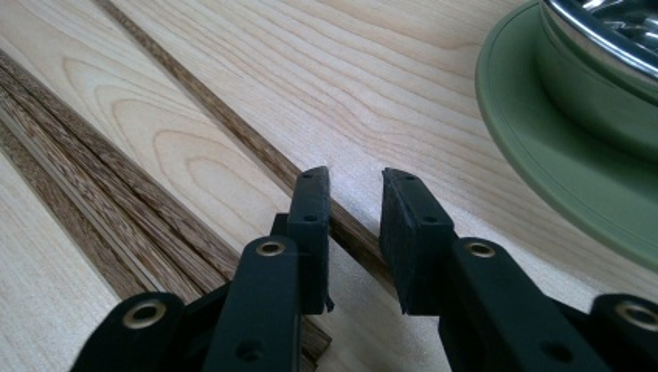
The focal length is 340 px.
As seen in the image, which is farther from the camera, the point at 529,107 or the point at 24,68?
the point at 24,68

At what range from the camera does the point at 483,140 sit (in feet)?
0.43

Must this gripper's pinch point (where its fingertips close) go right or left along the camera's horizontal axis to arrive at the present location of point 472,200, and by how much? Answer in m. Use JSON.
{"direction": "right", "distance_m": 0.042}

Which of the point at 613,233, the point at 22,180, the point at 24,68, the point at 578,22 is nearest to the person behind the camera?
the point at 578,22

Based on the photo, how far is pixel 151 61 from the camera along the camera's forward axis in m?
0.16

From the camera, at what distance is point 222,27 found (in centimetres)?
17.4

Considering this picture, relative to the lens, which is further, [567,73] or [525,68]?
[525,68]

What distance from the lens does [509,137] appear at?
0.13 m

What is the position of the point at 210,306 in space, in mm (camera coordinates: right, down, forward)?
(-22, 23, 63)

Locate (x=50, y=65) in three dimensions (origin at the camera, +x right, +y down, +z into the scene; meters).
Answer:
(-0.135, -0.058, 0.162)

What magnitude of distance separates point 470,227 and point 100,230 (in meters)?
0.12

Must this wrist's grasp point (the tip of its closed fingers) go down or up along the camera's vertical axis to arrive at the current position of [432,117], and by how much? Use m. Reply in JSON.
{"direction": "up", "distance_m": 0.035}

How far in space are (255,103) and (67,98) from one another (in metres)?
0.09

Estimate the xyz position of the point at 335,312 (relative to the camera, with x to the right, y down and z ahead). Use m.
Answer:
(0.002, 0.038, 0.100)

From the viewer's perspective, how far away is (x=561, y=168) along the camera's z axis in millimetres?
119

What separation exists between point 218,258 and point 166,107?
0.251 ft

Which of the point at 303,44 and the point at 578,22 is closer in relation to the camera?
the point at 578,22

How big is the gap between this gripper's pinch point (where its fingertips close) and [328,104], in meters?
0.05

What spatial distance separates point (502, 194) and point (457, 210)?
0.71 inches

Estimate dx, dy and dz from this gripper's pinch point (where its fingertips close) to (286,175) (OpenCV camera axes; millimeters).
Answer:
(-24, -10, 13)

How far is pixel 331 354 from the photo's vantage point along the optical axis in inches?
3.71

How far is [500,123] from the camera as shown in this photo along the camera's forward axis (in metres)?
0.13

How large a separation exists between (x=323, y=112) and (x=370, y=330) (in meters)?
0.09

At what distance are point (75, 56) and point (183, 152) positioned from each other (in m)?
0.09

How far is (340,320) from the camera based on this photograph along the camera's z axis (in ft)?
0.32

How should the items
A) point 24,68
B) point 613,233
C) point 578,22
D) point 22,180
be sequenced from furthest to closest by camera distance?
point 24,68
point 22,180
point 613,233
point 578,22

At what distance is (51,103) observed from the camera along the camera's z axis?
0.14 m
